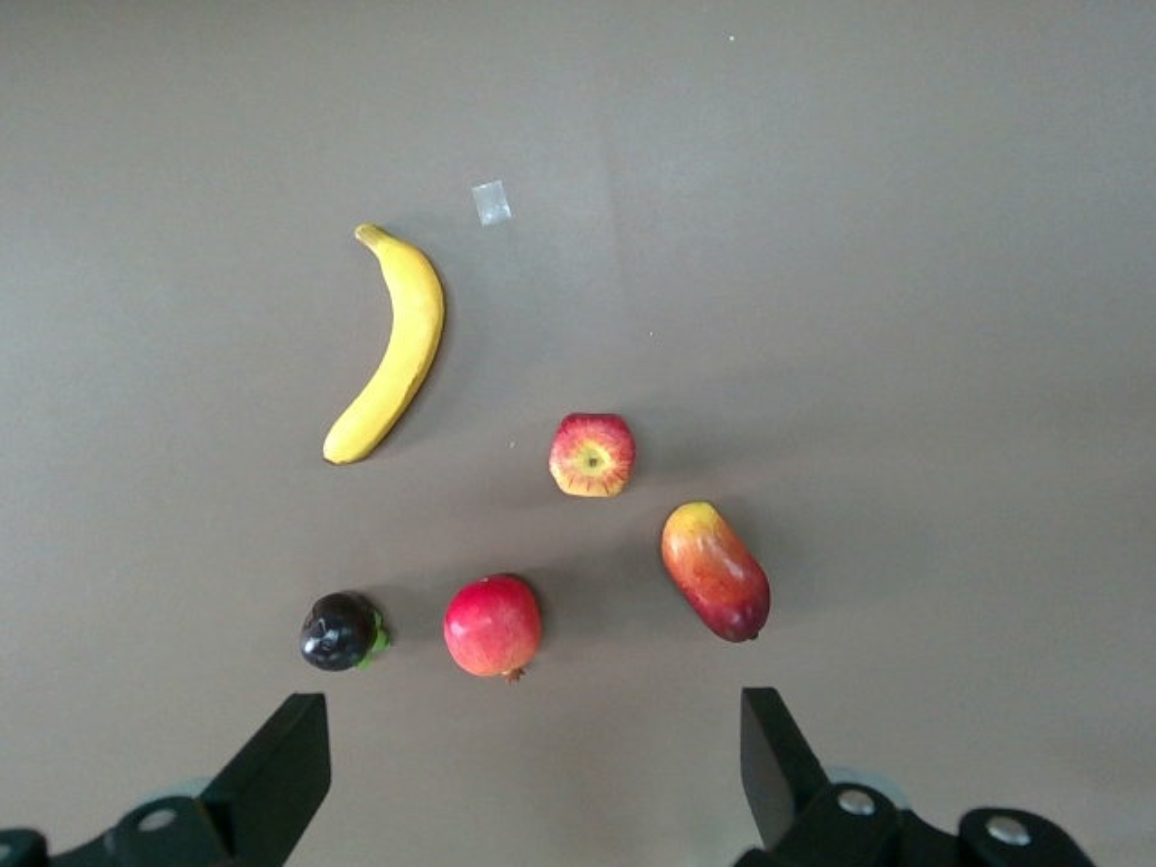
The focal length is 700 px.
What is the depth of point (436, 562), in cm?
59.9
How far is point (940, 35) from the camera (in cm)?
51.0
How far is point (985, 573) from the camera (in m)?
0.584
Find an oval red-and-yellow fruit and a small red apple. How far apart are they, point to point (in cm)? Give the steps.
Oval red-and-yellow fruit: at (712, 568), depth: about 54.1 cm
Small red apple: at (591, 452), depth: about 51.7 cm
Gap in the image plane: about 13.0 cm
Depth gap = 54.1 - 51.7 = 2.4 cm
Total distance = sqrt(gap in the image plane^2 + depth gap^2) = sqrt(13.0^2 + 2.4^2) = 13.2 cm
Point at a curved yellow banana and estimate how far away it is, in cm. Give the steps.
Position in the image: (363, 425)
Opposite edges: (373, 449), (404, 243)
Size in pixels = sqrt((404 - 373)^2 + (449 - 243)^2) = 208 px
True size: about 16.1 cm
Depth = focal length * true size / size in pixels = 700 * 16.1 / 208 = 54.2 cm
